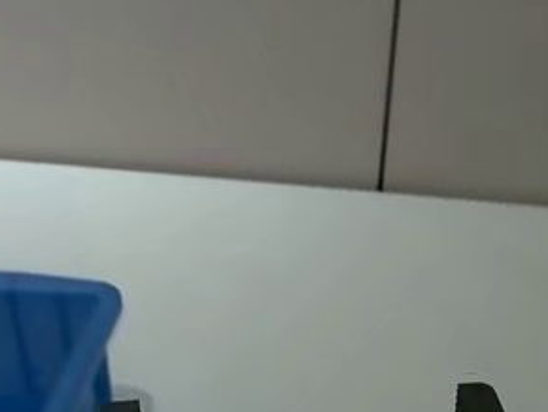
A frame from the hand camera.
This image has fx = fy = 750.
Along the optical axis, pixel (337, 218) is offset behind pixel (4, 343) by 177 mm.
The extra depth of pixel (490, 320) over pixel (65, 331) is 87 mm.
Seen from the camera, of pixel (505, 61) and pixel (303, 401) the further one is pixel (505, 61).
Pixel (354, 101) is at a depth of 542 mm.
